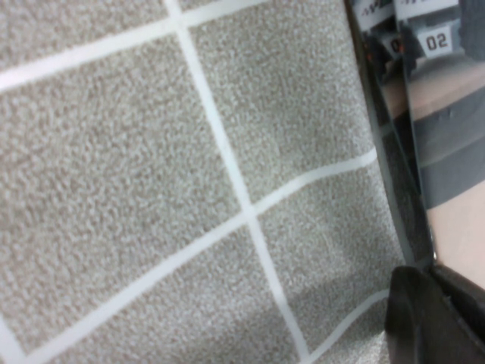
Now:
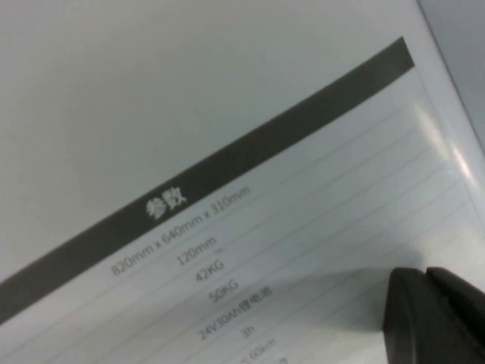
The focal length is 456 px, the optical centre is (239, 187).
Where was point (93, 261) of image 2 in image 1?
out of view
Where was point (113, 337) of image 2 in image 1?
out of view
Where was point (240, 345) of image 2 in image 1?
out of view
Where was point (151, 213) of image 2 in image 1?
out of view
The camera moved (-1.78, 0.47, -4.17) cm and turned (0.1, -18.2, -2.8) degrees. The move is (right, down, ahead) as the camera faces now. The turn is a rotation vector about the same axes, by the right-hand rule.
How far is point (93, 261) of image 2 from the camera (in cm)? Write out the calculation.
In image 1: out of view, so can't triangulate
Depth ≈ 10.5 cm
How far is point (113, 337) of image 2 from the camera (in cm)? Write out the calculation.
In image 1: out of view, so can't triangulate
Depth ≈ 10.7 cm
